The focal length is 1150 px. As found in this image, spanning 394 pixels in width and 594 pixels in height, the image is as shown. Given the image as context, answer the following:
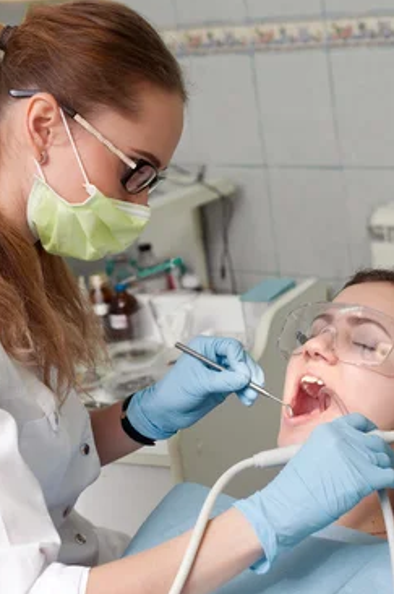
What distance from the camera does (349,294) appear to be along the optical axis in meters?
1.77

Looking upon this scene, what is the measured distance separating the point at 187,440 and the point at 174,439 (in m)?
0.04

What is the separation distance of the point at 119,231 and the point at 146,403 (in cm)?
38

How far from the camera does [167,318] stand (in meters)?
2.71

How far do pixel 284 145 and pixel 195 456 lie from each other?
42.1 inches

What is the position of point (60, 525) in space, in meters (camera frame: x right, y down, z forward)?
(-0.21, 0.35, 1.77)

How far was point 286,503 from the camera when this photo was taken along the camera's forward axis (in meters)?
1.35

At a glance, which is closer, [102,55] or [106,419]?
[102,55]

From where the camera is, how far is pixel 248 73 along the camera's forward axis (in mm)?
3060

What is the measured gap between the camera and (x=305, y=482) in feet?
4.45

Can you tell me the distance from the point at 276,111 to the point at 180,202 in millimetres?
347

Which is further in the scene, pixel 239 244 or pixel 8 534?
pixel 239 244

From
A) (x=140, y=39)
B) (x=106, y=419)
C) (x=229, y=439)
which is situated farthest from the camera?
(x=229, y=439)

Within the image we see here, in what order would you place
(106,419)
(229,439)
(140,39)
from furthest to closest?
(229,439), (106,419), (140,39)

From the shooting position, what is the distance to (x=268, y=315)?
251cm

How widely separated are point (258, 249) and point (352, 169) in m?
0.40

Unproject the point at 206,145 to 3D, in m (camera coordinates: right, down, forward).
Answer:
(0.03, -0.42, 3.22)

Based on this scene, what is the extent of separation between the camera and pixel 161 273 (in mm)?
2983

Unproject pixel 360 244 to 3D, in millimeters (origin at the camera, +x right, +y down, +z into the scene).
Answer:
(429, -138, 3026)

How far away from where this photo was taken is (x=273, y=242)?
3.20m

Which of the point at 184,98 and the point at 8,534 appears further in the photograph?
the point at 184,98

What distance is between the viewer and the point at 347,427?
1425 mm

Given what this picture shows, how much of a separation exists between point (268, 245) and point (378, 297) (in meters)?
1.50
